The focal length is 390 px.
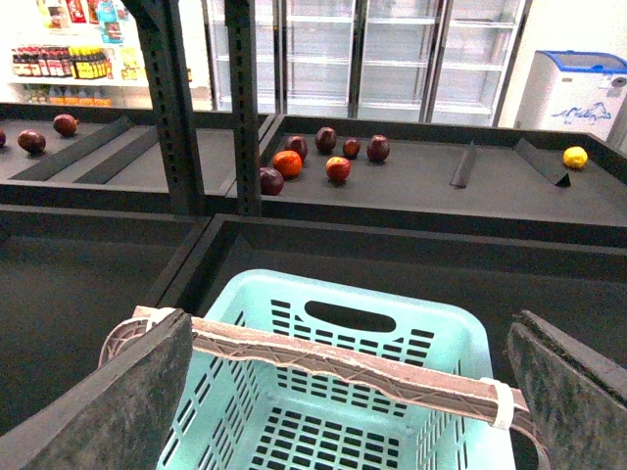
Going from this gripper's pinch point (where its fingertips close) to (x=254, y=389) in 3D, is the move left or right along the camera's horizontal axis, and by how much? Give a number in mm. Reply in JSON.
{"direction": "left", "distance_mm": 86}

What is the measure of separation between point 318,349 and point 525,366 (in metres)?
0.167

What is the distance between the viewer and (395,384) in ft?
0.760

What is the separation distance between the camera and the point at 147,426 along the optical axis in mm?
81

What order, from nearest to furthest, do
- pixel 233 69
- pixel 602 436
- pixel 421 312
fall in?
1. pixel 602 436
2. pixel 421 312
3. pixel 233 69

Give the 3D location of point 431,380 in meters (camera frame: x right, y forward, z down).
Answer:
(0.070, 0.231, 0.084)

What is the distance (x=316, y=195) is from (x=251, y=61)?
483 millimetres

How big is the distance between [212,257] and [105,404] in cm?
69.8

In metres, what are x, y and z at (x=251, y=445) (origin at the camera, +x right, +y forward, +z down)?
(-0.076, 0.476, 0.252)

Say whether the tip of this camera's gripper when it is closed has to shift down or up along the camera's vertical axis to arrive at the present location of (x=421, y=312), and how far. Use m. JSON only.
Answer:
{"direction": "down", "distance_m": 0.061}

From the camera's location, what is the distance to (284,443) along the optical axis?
0.488 metres

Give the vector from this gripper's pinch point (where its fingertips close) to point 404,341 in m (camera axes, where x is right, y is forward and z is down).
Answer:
(0.098, 0.359, 0.099)

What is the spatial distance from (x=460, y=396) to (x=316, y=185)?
0.971m

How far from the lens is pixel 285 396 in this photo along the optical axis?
1.751 feet

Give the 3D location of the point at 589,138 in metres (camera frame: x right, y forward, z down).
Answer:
(1.013, 1.420, -0.370)

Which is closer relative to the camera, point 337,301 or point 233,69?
point 337,301

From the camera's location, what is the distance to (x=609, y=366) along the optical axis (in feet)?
0.252

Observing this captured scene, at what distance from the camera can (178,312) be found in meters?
0.097

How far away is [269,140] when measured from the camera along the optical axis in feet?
4.194

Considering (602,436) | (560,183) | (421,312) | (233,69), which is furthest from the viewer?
(560,183)

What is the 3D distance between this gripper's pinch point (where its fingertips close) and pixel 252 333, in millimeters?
178

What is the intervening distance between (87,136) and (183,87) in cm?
81.9

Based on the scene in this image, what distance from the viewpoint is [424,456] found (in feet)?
1.424

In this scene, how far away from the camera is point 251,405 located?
501 millimetres

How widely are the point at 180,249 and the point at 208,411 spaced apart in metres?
0.401

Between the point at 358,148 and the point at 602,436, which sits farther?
the point at 358,148

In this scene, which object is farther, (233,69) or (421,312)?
(233,69)
